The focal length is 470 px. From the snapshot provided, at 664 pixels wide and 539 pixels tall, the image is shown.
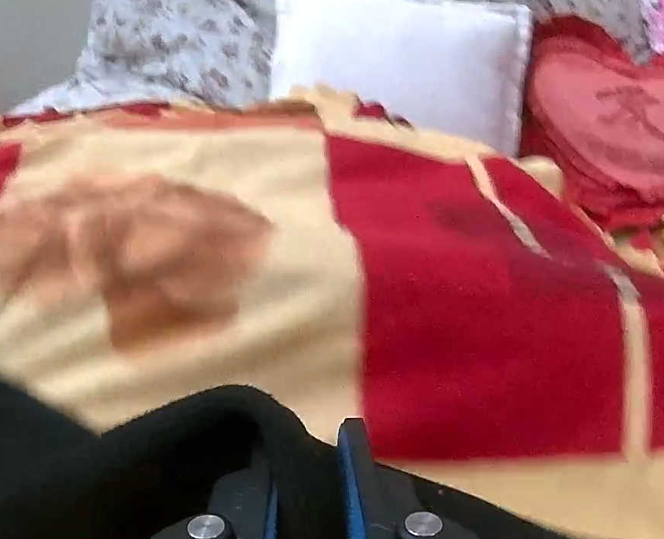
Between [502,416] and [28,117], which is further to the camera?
[28,117]

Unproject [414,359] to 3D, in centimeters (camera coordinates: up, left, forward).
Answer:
(-3.7, -3.5, 19.3)

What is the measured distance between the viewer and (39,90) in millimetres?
1146

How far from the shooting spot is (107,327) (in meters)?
0.206

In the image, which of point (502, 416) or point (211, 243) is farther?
point (211, 243)

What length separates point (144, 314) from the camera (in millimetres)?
206

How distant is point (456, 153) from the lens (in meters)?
0.396

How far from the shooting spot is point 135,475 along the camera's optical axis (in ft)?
0.327

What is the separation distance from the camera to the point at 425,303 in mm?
198

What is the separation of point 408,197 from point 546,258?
131 millimetres

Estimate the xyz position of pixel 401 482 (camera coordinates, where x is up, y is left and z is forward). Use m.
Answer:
(-0.042, -0.015, 0.087)

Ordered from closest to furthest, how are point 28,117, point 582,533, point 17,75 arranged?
point 582,533 < point 28,117 < point 17,75

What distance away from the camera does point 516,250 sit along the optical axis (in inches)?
8.95

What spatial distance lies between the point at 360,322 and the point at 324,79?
515 mm

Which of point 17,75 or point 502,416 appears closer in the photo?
point 502,416

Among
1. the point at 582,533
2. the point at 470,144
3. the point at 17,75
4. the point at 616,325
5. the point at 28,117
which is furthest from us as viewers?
the point at 17,75

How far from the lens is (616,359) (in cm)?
18.7

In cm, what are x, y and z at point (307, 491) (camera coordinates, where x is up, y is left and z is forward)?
(-4.4, 0.5, 8.7)

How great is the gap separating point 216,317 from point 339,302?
5.4 cm

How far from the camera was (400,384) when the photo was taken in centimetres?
19.0

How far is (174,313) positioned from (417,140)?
276 millimetres

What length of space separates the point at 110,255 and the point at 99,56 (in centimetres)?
79.5

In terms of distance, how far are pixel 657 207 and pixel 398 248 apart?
568 millimetres
